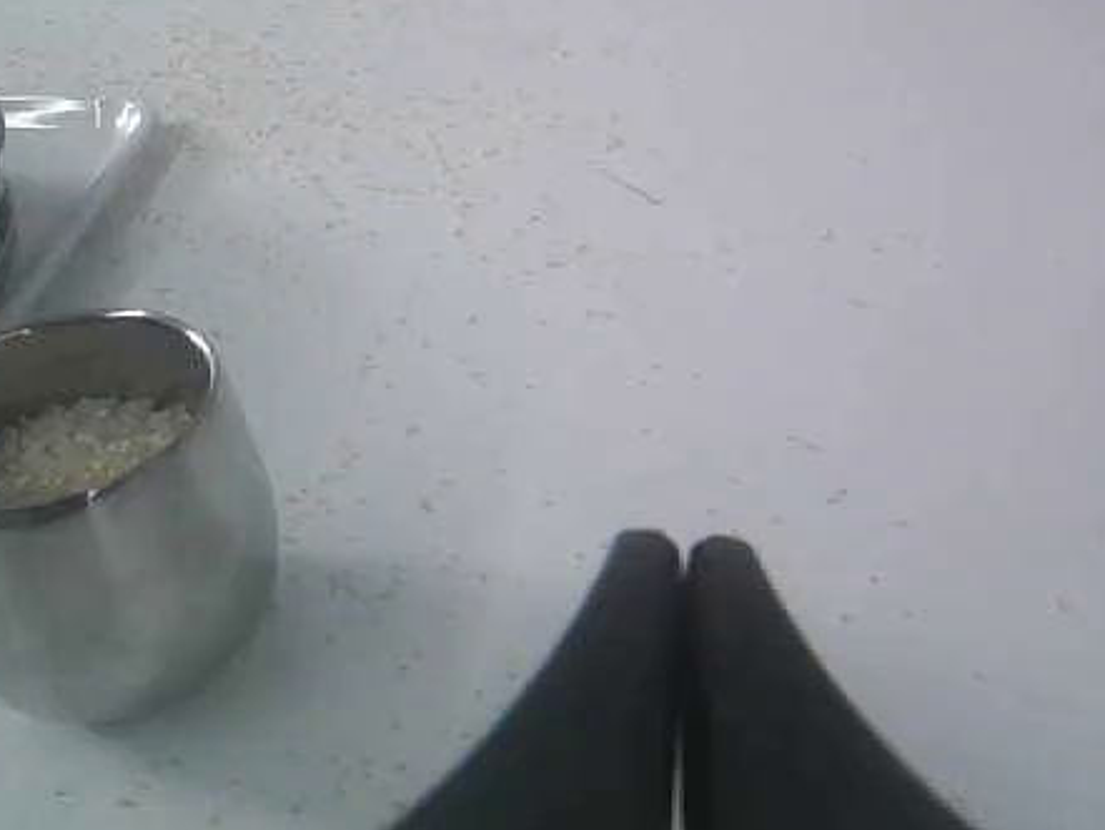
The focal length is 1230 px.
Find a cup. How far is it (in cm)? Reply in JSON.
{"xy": [93, 517], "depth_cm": 26.4}
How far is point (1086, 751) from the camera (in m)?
0.300
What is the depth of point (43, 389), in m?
0.304
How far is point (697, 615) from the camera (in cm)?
9.2
